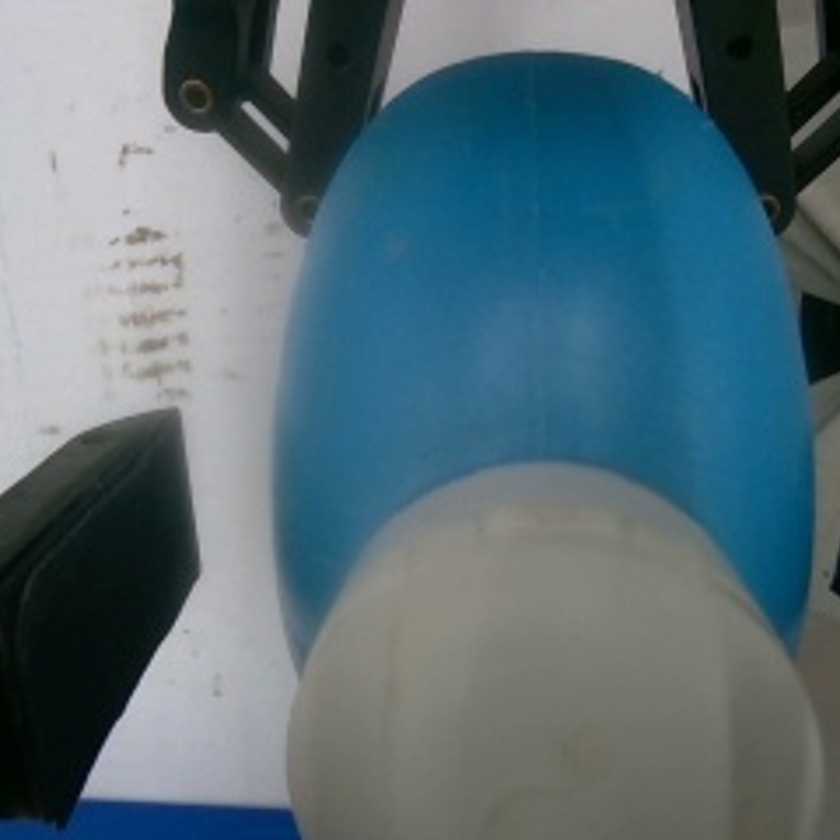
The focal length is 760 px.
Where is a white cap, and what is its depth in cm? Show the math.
Pixel: (558, 684)
Edge pixels: (309, 651), (785, 651)
Apparent size = 785 − 309 = 476 px
Physical size ≈ 2.7 cm
Distance = focal length × physical size ÷ apparent size = 760 × 2.7 ÷ 476 = 4.3 cm
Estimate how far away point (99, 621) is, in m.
0.09
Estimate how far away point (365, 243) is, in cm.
6.5
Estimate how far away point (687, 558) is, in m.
0.04
